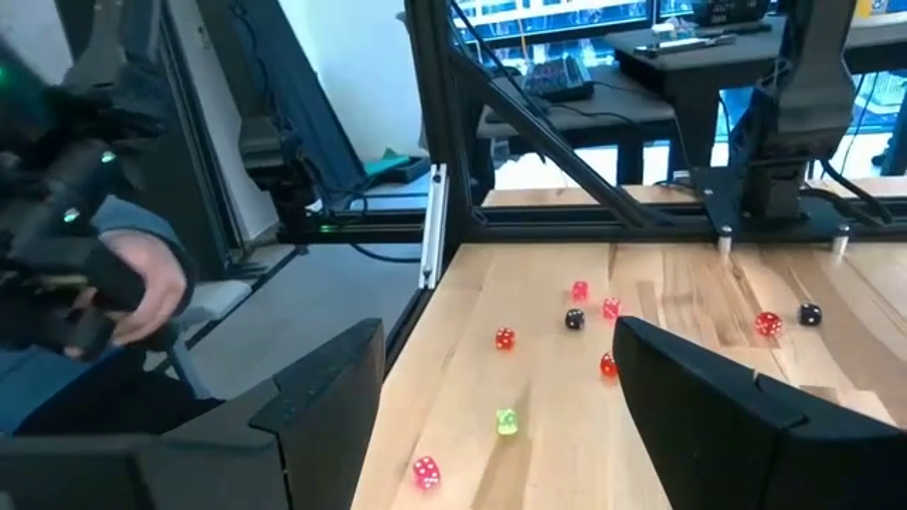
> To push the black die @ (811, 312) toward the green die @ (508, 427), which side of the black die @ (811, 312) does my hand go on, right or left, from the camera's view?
right
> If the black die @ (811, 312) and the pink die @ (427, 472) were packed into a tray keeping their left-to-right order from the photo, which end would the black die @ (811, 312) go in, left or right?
right
